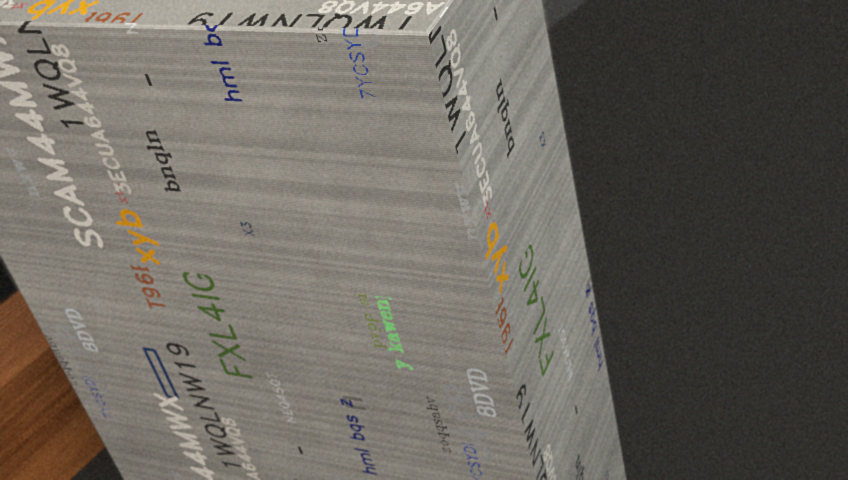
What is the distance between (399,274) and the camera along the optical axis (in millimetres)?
300

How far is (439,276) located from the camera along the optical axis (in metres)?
0.295

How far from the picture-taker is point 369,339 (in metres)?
0.321

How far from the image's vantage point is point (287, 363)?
13.46 inches

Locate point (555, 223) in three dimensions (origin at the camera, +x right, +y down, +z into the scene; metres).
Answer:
(0.034, -0.004, 0.327)

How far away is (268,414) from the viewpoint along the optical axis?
362mm

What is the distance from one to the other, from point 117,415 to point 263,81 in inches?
6.41

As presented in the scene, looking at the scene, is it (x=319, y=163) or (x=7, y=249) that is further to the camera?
(x=7, y=249)

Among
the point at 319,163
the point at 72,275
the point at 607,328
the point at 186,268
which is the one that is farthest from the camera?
the point at 607,328

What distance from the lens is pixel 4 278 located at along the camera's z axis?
1756 millimetres

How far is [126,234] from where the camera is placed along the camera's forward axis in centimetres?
33.2

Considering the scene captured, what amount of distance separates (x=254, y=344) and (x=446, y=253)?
0.256 feet

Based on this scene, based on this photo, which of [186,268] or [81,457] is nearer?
[186,268]

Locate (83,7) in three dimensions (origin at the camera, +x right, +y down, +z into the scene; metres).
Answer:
(-0.079, -0.054, 0.293)

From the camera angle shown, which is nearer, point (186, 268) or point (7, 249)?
point (186, 268)

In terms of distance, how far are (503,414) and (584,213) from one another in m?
0.232

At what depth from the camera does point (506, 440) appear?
32.6 centimetres

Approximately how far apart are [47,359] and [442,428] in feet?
0.620

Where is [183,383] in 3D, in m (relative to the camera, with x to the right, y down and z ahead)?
(-0.070, 0.042, 0.369)

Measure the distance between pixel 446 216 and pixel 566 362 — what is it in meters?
0.083

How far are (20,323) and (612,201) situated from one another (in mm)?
247

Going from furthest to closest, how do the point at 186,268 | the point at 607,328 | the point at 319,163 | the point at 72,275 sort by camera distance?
the point at 607,328, the point at 72,275, the point at 186,268, the point at 319,163

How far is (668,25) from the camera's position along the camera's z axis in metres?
0.643
